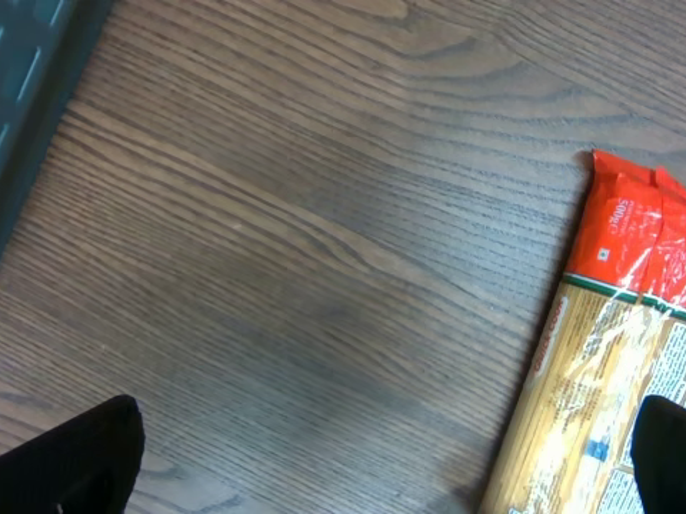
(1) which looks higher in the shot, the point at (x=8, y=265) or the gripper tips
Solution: The point at (x=8, y=265).
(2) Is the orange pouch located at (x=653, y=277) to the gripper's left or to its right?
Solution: Right.
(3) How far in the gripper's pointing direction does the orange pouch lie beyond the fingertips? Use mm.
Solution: 125mm.
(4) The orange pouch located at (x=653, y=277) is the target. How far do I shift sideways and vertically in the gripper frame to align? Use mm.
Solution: Right 132mm; down 33mm.
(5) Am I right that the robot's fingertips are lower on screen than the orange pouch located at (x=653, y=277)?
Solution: Yes.
